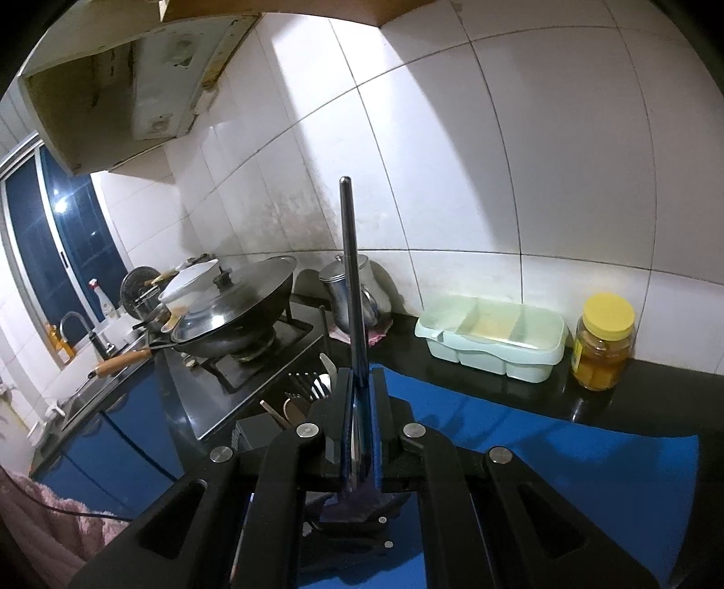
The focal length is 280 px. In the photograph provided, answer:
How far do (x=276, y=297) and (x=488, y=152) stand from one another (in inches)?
17.17

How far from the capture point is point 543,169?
0.26m

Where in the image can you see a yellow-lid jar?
(604, 344)

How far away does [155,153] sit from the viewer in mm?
1157

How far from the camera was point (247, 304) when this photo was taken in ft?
1.55

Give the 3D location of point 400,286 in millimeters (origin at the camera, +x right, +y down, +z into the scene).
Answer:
(75, -34, 551)

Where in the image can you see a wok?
(235,308)

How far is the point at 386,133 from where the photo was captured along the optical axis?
0.37 metres

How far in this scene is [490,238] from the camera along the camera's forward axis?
36.4 centimetres

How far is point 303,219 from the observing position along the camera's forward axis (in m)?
0.64

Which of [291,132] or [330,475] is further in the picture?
[291,132]

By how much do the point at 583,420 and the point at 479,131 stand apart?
39.0 cm

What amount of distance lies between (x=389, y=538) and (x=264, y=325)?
1.398 feet

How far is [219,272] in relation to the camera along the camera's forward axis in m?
0.88

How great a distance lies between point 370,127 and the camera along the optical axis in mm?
381

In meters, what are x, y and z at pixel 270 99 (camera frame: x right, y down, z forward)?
(-0.205, -0.452, 0.471)

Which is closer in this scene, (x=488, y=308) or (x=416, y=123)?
(x=416, y=123)

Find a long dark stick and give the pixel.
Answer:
(350, 281)

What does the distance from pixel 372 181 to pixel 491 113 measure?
0.788ft

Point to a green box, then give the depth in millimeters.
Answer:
[492, 344], 337 millimeters
